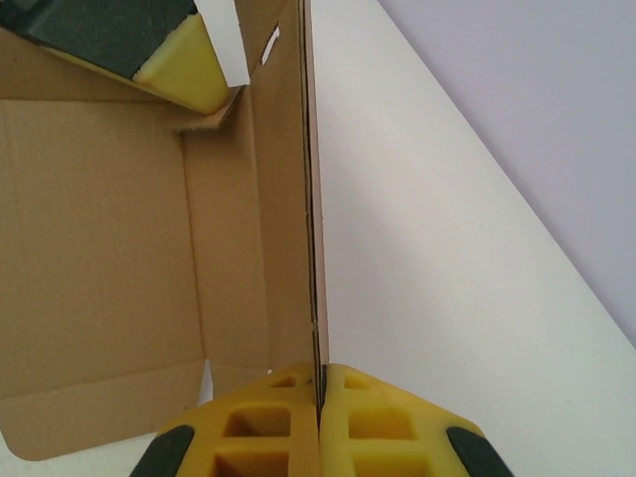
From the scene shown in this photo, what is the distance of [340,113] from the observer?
0.409m

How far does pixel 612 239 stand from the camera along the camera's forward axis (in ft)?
1.437

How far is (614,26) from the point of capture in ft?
1.229

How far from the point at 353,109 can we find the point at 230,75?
0.133 m

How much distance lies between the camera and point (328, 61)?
44.2cm

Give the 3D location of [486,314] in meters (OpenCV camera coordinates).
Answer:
(0.159, 0.072, 0.368)

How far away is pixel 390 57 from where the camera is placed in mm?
505

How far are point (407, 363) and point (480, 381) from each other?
7.6cm

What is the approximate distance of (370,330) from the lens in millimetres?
305

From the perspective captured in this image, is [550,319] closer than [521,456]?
No

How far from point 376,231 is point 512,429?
19.9 cm

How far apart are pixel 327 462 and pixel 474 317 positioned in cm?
33.7

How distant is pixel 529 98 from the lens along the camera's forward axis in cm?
45.3

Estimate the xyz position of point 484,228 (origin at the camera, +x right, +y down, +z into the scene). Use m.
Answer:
(0.182, -0.010, 0.427)

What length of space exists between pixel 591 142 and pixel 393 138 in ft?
0.704

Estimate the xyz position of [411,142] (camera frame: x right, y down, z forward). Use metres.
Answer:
(0.104, -0.108, 0.440)

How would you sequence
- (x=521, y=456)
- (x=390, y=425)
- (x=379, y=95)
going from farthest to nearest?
(x=379, y=95) → (x=521, y=456) → (x=390, y=425)

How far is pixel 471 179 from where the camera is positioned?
45.8 centimetres

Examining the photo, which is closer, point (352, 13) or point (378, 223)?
point (378, 223)

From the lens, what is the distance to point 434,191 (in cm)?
41.8

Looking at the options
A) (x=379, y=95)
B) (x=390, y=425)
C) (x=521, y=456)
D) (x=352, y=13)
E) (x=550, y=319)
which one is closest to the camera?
(x=390, y=425)

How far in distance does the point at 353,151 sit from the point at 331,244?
0.114 metres

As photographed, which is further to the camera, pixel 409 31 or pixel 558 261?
pixel 409 31
